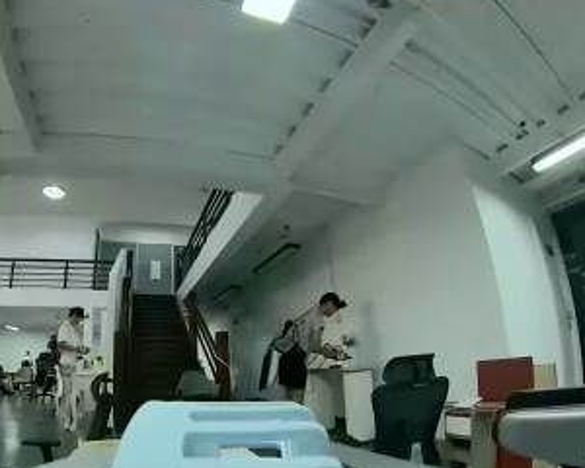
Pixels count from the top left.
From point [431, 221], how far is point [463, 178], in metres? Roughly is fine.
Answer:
0.47
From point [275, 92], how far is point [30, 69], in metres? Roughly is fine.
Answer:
1.60
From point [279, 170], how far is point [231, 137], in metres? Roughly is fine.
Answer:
0.52
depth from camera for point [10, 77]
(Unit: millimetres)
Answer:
1155
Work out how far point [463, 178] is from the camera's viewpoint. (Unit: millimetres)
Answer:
2536
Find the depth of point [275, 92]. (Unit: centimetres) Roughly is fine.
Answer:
203
